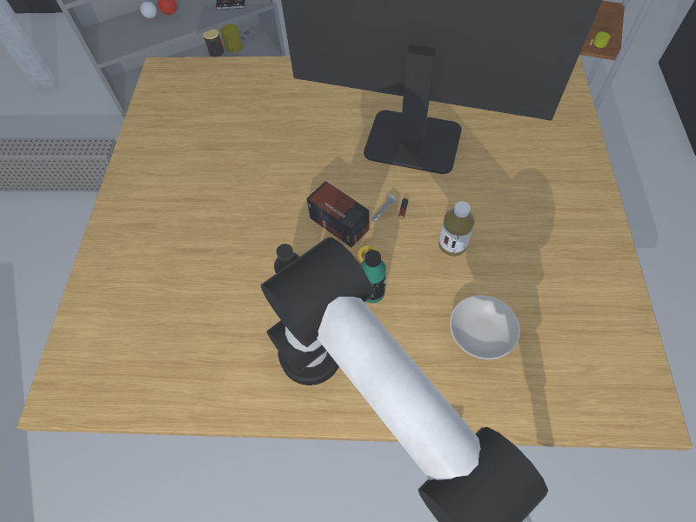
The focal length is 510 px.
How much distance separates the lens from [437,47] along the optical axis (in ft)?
3.324

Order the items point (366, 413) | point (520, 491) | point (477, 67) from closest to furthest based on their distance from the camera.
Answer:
point (520, 491) → point (366, 413) → point (477, 67)

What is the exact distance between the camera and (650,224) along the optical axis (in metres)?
1.940

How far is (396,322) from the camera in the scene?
102.6 cm

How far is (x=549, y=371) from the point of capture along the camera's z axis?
0.964 metres

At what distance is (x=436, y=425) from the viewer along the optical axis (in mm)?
536

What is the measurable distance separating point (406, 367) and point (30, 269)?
1.891 meters

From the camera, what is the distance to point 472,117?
1.299 meters

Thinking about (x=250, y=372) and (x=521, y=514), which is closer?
(x=521, y=514)

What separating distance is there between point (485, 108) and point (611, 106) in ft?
4.847

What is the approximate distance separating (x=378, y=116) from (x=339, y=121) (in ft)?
0.326

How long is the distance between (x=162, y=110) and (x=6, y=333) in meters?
1.087

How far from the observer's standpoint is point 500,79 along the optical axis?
3.401 feet

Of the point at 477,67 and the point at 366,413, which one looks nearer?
the point at 366,413

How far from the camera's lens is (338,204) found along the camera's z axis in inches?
42.60

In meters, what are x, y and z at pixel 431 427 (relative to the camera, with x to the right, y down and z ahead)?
(0.088, 0.176, 0.535)

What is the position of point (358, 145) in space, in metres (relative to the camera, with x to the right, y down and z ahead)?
(0.025, -0.288, 1.266)

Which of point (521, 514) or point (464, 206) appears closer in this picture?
point (521, 514)

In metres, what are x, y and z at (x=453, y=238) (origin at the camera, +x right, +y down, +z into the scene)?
(0.217, -0.045, 1.040)

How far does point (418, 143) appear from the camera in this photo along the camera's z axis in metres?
1.221

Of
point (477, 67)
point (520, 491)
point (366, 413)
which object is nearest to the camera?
point (520, 491)

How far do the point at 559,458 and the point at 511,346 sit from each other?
0.796m

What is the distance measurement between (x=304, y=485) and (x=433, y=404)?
1.134 metres
